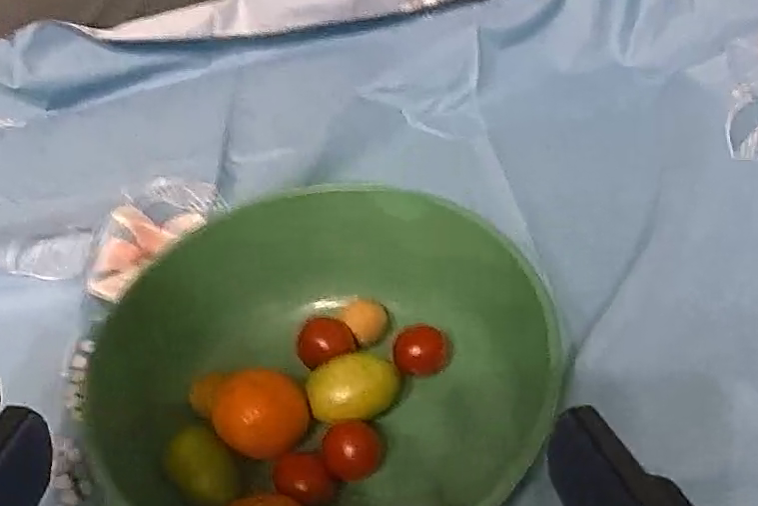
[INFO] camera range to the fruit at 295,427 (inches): 11
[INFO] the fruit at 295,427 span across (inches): 2
